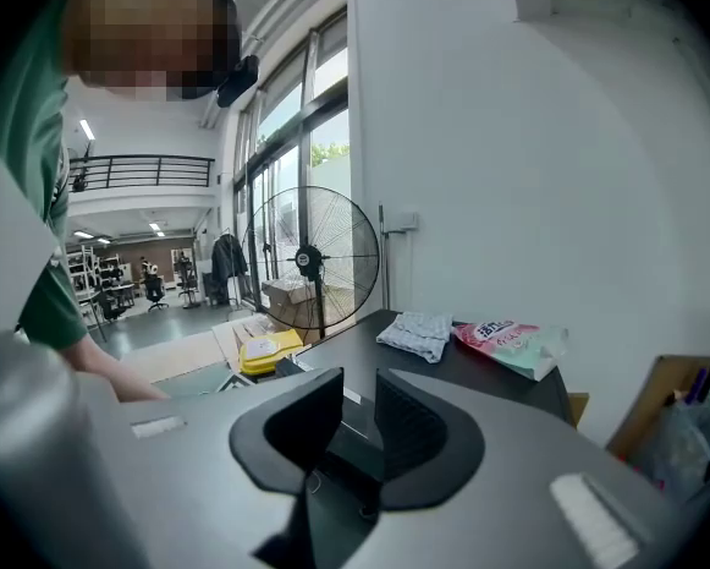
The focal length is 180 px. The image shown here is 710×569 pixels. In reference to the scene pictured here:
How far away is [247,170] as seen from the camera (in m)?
2.57

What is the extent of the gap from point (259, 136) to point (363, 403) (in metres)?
3.64

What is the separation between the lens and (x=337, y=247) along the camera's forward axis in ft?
3.61

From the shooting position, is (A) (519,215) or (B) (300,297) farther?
(B) (300,297)

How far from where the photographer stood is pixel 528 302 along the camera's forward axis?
59.6 cm

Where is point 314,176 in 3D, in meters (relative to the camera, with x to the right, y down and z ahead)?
(-0.428, -1.123, 1.748)

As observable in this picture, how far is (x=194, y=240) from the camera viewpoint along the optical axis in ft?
12.88

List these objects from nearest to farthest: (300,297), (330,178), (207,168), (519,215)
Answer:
(519,215) < (300,297) < (330,178) < (207,168)

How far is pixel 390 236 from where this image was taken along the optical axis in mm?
965

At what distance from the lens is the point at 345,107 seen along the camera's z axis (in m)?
1.36

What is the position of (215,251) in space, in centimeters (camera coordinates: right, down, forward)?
(-235.7, -54.0, 269.4)

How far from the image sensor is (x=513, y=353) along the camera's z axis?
0.941 feet

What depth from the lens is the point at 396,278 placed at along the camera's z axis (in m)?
0.99

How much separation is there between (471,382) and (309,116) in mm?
2440

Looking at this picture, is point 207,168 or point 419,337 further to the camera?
point 207,168

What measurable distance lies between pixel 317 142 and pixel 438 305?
1.97 meters

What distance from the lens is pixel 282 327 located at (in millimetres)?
1486

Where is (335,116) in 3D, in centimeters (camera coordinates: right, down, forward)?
(-20.7, -166.1, 144.7)

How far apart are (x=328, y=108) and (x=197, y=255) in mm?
4712

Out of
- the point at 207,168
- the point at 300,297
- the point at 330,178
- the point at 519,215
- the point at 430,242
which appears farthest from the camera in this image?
the point at 207,168

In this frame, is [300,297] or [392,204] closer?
[392,204]

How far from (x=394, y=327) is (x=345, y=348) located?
160mm

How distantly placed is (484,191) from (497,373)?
71.6 centimetres
